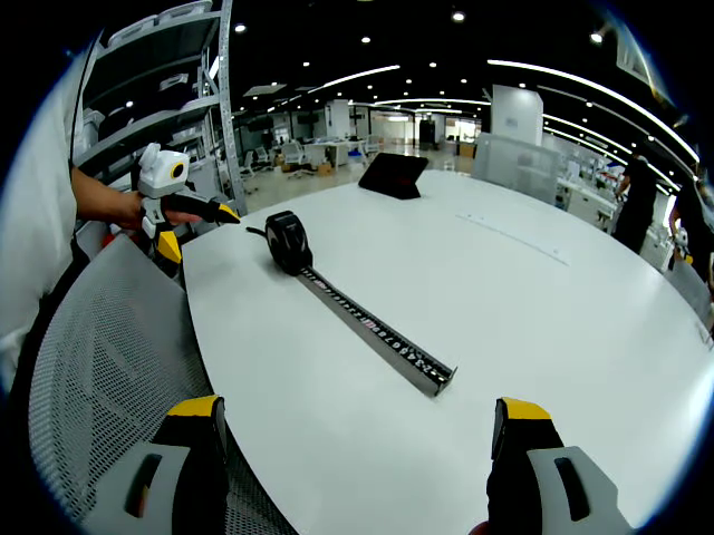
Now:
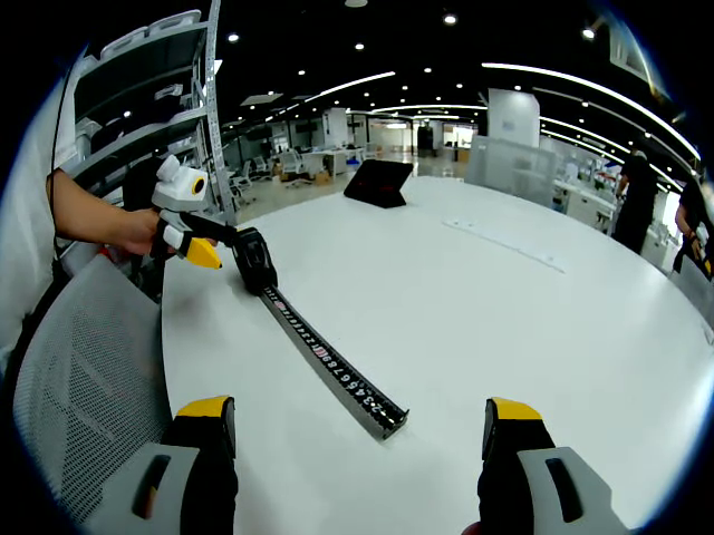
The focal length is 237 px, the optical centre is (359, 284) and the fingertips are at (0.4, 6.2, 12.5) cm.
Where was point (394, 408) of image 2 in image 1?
[443, 368]
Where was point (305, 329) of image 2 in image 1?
[349, 305]
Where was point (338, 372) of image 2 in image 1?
[389, 341]
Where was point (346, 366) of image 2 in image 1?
[395, 335]
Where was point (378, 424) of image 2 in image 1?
[432, 381]
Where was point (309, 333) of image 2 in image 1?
[354, 308]
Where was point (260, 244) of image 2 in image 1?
[299, 226]
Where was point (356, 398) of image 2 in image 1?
[409, 361]
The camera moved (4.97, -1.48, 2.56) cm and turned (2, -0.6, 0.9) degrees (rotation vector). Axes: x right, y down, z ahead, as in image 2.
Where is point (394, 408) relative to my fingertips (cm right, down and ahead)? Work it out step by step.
Same point in image 1: (443, 368)
Lens distortion: too large to triangulate
Estimated depth ~ 16.2 cm
Right of the camera ~ 2.6 cm
Down from the camera ~ 9.6 cm
From the fingertips = (right, down, depth) - fingertips = (2.6, 9.6, 16.2) - (0.4, 6.2, 12.5) = (2.2, 3.4, 3.7) cm
If I closed now, would that point be between the fingertips? no
